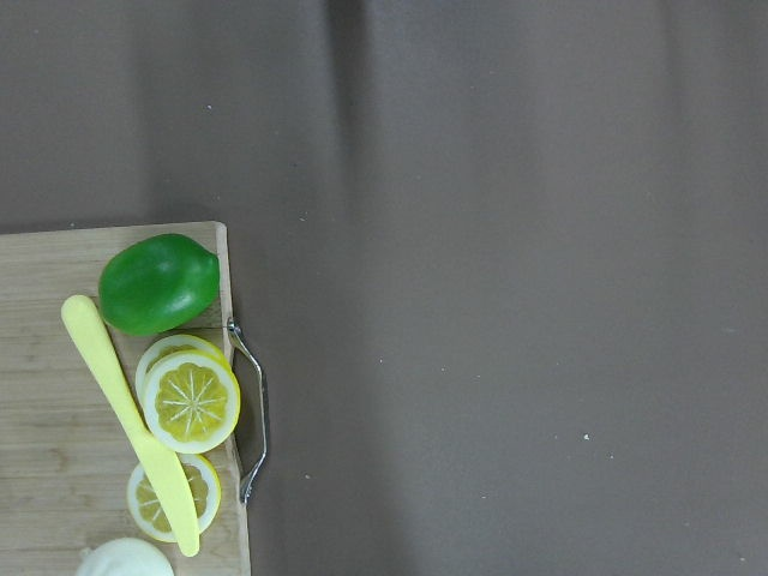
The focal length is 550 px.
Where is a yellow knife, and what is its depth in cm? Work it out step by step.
Position in the image: (87, 329)
Edges: (72, 296), (199, 542)
Apparent size = sqrt((199 - 72)^2 + (542 - 296)^2) = 277 px
Real size ≈ 16.8 cm
Distance = focal length * real size / apparent size = 550 * 16.8 / 277 = 33.4 cm
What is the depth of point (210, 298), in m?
0.314
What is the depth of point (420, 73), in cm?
34.1
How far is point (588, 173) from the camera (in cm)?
33.7
